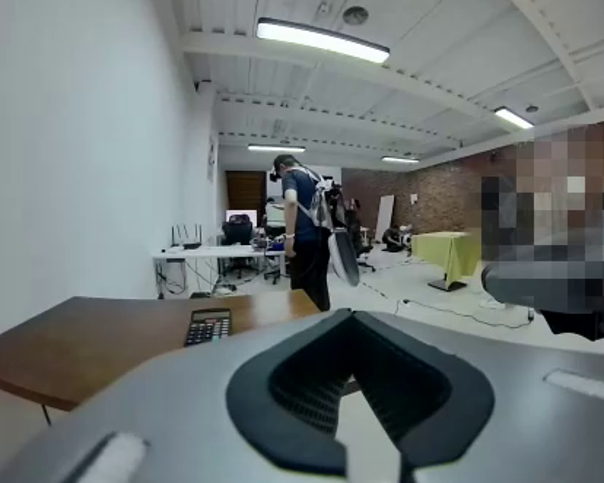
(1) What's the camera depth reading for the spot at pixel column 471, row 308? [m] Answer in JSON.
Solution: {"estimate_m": 1.85}
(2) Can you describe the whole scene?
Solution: The gripper looks over a brown wooden table with a dark calculator near its edge. Behind it, a person in a dark blue top with a backpack stands in a white-walled room with desks, chairs and cables on the floor. A table with a yellow-green cover stands on the right, and long lights hang from the white ceiling.
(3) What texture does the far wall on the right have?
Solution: Reddish-brown brick
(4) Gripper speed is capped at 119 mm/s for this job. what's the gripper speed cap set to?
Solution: 119 mm/s
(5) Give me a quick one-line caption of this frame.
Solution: A wide-angle gripper view of an office or lab space, with a calculator on a brown table and a person wearing a backpack standing beyond it.
